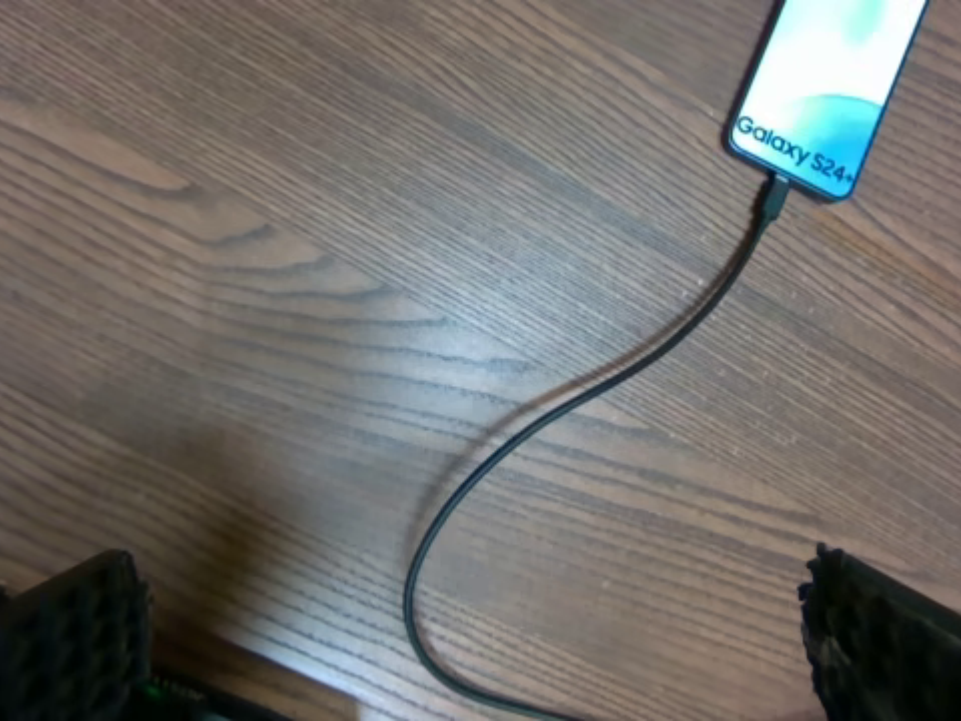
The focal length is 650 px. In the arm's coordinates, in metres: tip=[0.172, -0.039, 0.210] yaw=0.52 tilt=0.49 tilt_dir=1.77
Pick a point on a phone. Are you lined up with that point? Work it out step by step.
Phone: pixel (827, 69)
Where the gripper would land: (379, 434)
Gap right in the image: about 0.229 m
Gap up in the image: about 0.190 m
Image right, in the arm's axes = (cos(yaw), sin(yaw)) = (cos(0.52), sin(0.52)) = (0.868, 0.497)
Image up, in the arm's axes = (-sin(yaw), cos(yaw)) = (-0.497, 0.868)
Move = gap right * image right + gap up * image up = 0.229 * (0.868, 0.497) + 0.190 * (-0.497, 0.868) = (0.104, 0.279) m
Target = tip + move = (0.172, -0.039) + (0.104, 0.279) = (0.276, 0.240) m
Length of the move = sqrt(0.104^2 + 0.279^2) = 0.298 m
Lined up (within 0.02 m)? 0.298 >= 0.02, so no
